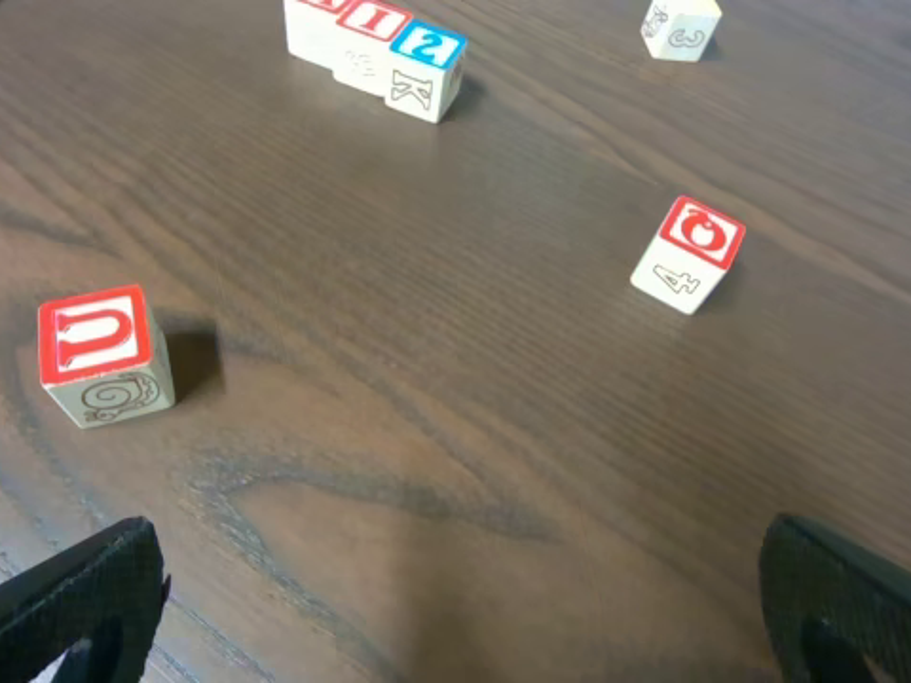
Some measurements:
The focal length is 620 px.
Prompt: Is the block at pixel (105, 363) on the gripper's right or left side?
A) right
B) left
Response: B) left

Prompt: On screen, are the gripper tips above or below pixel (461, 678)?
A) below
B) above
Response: B) above

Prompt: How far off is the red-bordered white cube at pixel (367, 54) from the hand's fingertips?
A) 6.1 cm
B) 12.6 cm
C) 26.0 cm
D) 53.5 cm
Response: C) 26.0 cm

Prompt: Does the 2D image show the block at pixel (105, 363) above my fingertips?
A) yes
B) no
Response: A) yes

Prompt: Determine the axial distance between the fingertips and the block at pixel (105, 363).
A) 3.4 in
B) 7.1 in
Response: A) 3.4 in

